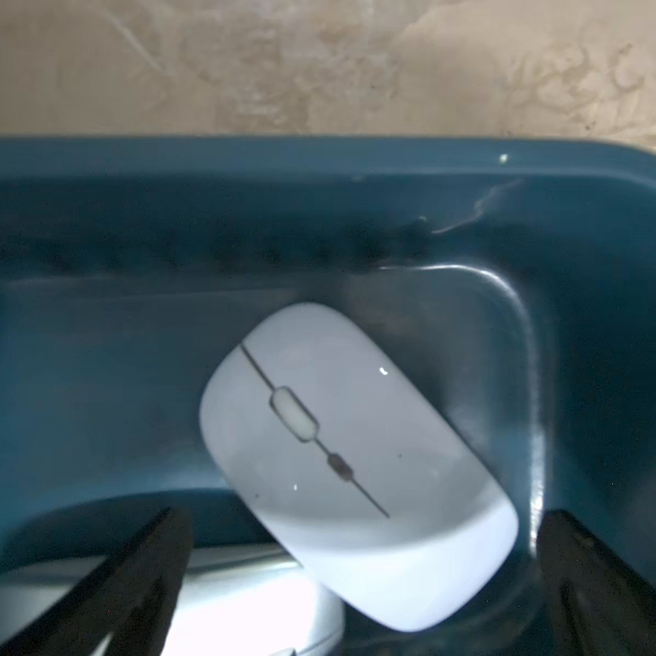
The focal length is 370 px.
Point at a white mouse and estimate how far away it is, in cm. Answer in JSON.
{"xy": [339, 456], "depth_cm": 10.3}
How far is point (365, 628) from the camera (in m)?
0.126
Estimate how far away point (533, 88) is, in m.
0.114
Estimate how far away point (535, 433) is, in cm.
12.6
